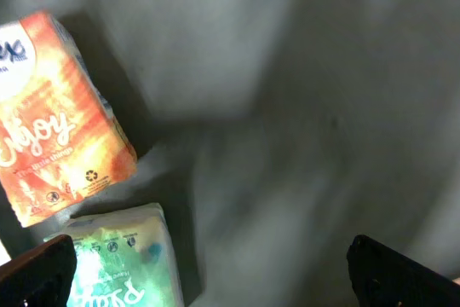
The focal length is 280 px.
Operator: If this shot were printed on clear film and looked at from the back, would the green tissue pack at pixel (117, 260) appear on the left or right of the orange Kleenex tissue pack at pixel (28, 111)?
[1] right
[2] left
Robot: [2]
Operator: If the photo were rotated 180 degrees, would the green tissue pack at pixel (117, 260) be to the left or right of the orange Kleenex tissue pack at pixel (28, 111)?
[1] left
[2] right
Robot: [1]
